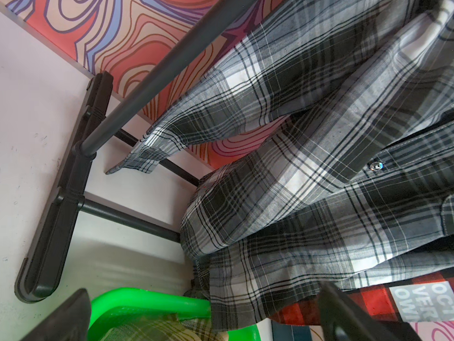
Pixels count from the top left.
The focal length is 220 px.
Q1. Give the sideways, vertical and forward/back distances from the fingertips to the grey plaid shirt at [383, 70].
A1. 19.5 cm right; 7.9 cm up; 18.5 cm forward.

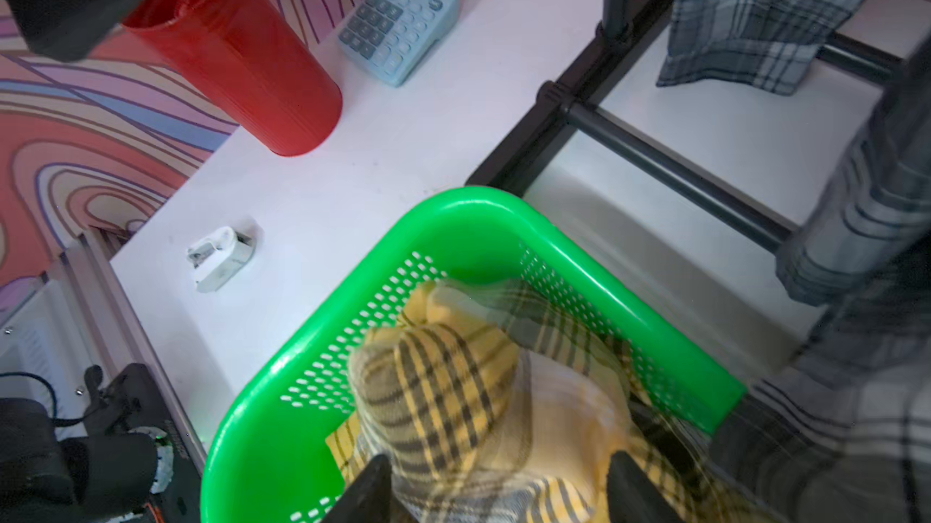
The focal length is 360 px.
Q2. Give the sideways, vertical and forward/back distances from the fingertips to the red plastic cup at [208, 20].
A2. 23.9 cm left; 12.1 cm up; 27.1 cm forward.

